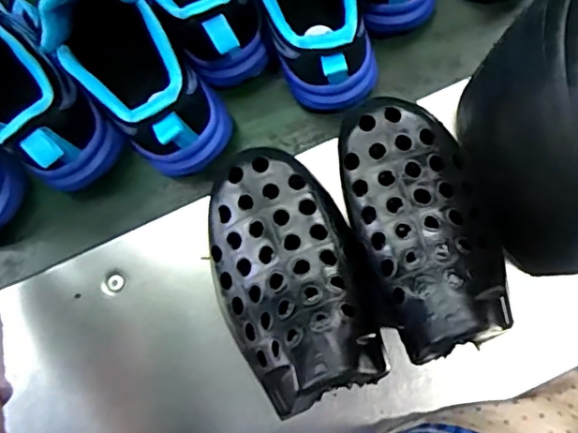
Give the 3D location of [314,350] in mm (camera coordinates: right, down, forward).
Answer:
(14, 64, 284)

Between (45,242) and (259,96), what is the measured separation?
21.4cm

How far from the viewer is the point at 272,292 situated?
12.46 inches

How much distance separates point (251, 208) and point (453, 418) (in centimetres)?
20.8

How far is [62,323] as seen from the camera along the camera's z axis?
1.523 ft

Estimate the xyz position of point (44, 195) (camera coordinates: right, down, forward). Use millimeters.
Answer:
(-197, -20, 504)

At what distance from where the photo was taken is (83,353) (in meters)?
0.46

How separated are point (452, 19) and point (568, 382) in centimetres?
32.2

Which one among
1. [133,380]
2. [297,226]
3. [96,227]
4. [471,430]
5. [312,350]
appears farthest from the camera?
[96,227]

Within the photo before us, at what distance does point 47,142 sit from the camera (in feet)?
1.34

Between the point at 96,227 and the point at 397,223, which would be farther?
the point at 96,227

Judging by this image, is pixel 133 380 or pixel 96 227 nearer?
pixel 133 380

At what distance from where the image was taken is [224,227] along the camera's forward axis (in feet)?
1.10

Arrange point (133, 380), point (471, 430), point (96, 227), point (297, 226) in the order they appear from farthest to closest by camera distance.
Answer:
point (96, 227) → point (133, 380) → point (471, 430) → point (297, 226)

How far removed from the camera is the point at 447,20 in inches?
19.19

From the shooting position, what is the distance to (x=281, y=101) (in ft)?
1.66

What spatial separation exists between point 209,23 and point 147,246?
0.586 ft

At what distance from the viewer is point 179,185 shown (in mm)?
503

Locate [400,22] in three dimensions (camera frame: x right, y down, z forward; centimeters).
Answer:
(9.4, -16.3, 46.0)

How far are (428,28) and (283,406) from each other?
344 mm

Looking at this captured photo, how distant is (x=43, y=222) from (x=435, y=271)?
0.35 metres

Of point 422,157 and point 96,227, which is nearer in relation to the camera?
point 422,157

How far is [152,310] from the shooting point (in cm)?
46.6
